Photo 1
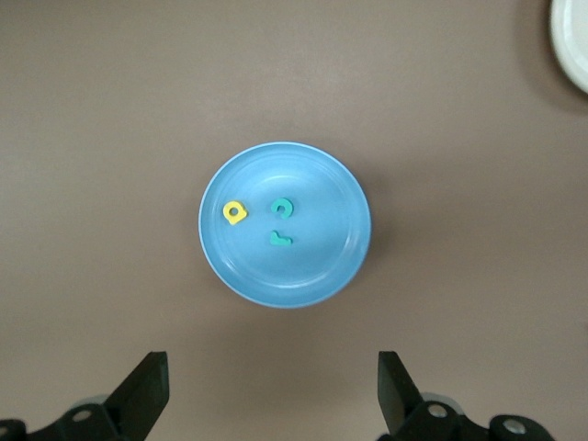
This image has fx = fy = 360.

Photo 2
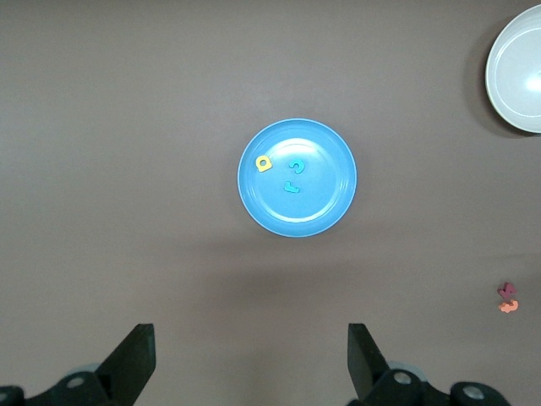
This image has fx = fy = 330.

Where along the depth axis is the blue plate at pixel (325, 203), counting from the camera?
56.5 cm
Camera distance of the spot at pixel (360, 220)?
57.6 cm
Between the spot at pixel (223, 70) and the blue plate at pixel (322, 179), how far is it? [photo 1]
16.3 cm
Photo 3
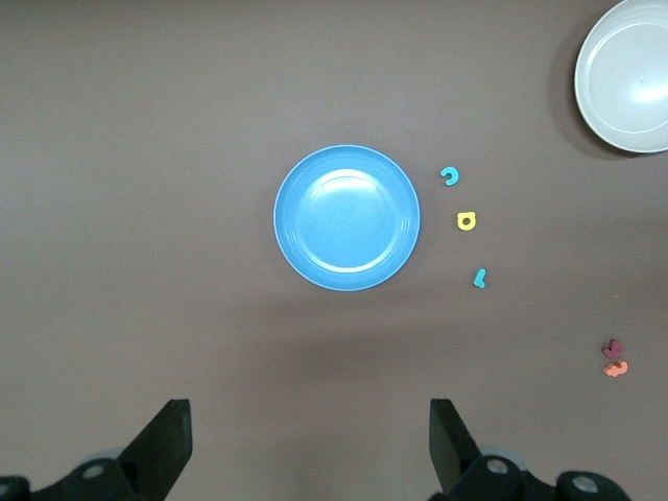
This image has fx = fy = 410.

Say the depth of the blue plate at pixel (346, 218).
56.3 cm
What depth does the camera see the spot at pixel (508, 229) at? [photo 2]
57.2 cm
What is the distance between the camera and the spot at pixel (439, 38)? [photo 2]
53.4 cm
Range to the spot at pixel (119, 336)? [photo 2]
61.1 cm
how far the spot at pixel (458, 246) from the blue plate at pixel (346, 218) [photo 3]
16.4 cm
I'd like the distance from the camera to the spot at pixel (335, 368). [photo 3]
59.6 cm
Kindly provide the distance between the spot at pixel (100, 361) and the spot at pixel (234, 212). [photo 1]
28.9 cm
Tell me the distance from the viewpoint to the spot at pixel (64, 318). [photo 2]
60.9 cm
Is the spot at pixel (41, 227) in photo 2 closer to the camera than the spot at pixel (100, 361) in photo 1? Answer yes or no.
no
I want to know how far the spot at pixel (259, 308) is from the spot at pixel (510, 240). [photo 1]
32.2 cm
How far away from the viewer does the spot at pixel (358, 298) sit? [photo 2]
59.3 cm
